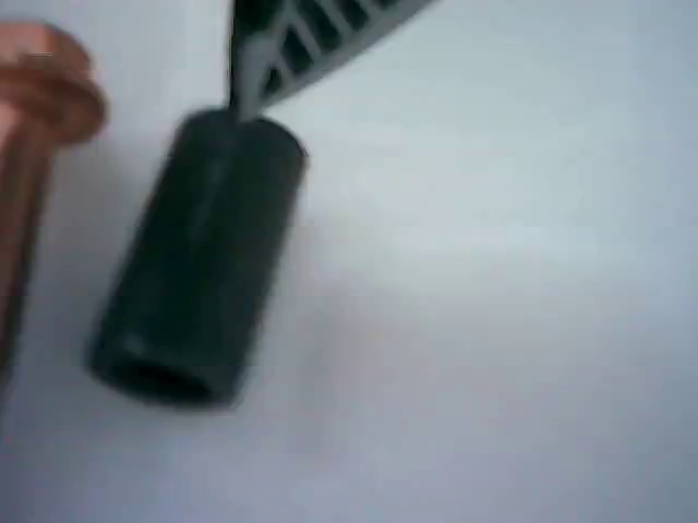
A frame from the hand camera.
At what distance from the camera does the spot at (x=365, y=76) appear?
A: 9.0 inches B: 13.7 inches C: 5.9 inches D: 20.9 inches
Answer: C: 5.9 inches
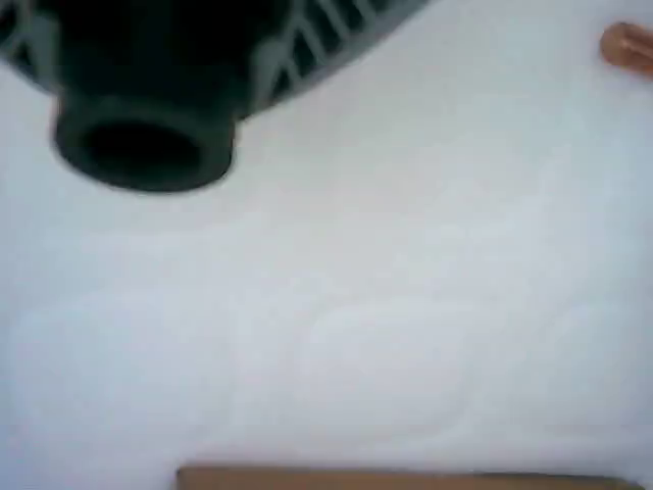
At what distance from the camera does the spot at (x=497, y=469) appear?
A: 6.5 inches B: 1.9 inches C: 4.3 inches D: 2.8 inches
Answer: A: 6.5 inches
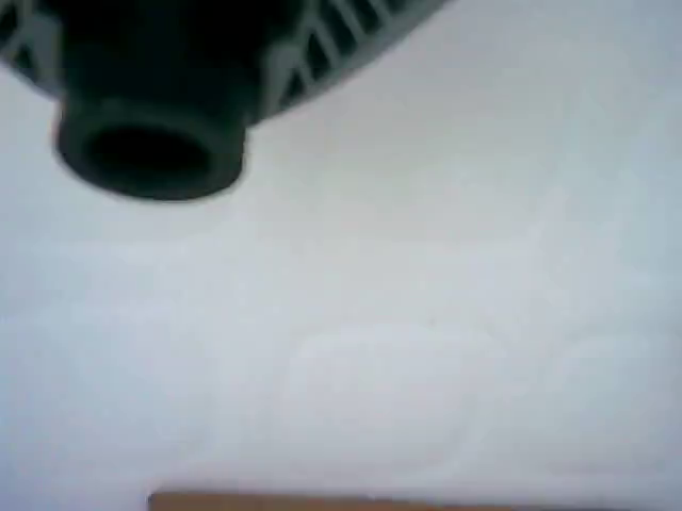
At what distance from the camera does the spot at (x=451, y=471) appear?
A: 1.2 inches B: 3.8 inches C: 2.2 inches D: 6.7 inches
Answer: D: 6.7 inches
